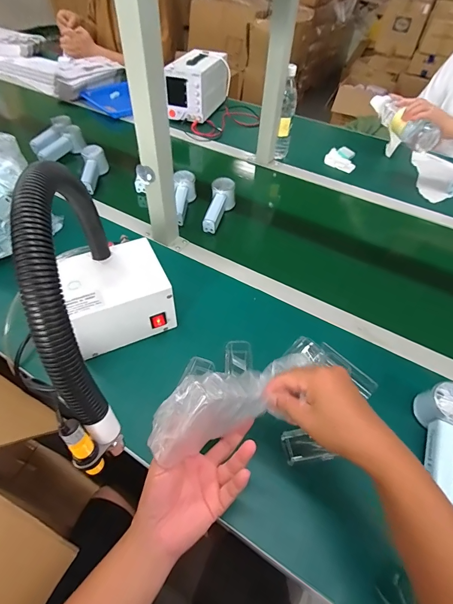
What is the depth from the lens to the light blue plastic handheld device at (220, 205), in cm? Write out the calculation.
Opposite edges: (226, 177), (213, 234)
Actual size parallel to the image plane ~ 13.6 cm
Size in pixels = sqrt((226 - 213)**2 + (234 - 177)**2) = 58 px
Focal length ~ 330 px
Depth = focal length * actual size / size in pixels = 330 * 13.6 / 58 = 77.4 cm
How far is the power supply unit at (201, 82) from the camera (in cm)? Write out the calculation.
Opposite edges: (198, 49), (198, 122)
Actual size parallel to the image plane ~ 24.7 cm
Size in pixels = 122 - 49 = 73 px
Depth = focal length * actual size / size in pixels = 330 * 24.7 / 73 = 111.7 cm
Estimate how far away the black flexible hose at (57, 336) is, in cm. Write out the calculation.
Opposite edges: (47, 160), (93, 474)
Actual size parallel to the image plane ~ 32.8 cm
Size in pixels = sqrt((93 - 47)**2 + (474 - 160)**2) = 317 px
Depth = focal length * actual size / size in pixels = 330 * 32.8 / 317 = 34.1 cm
